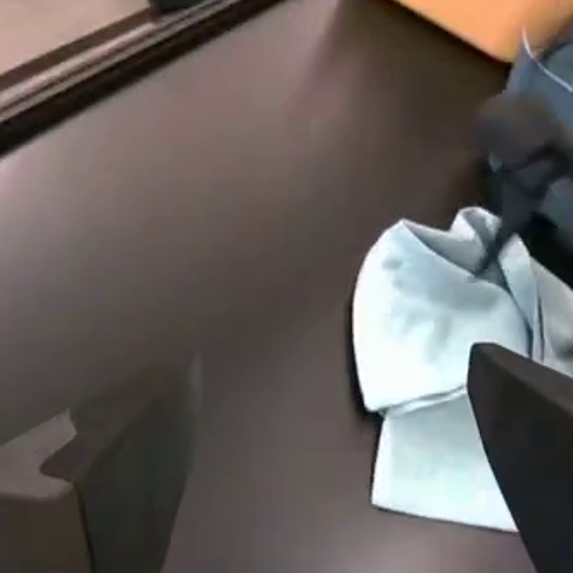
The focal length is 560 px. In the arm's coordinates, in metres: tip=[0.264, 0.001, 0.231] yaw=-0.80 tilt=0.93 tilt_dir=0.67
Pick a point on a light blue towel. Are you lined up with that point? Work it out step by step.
Light blue towel: pixel (428, 358)
Going straight down, the gripper lands at: (249, 536)
Error right in the image ≈ 0.107 m
Error up in the image ≈ 0.101 m
Image right, in the arm's axes = (cos(yaw), sin(yaw)) = (cos(-0.80), sin(-0.80)) = (0.697, -0.717)
Image up, in the arm's axes = (-sin(yaw), cos(yaw)) = (0.717, 0.697)
Move = error right × image right + error up × image up = 0.107 × (0.697, -0.717) + 0.101 × (0.717, 0.697) = (0.147, -0.006) m
Target = tip + move = (0.264, 0.001) + (0.147, -0.006) = (0.411, -0.005) m
Distance to move = √(0.147² + (-0.006)²) = 0.147 m
Lined up (within 0.02 m)? 0.147 ≥ 0.02, so no
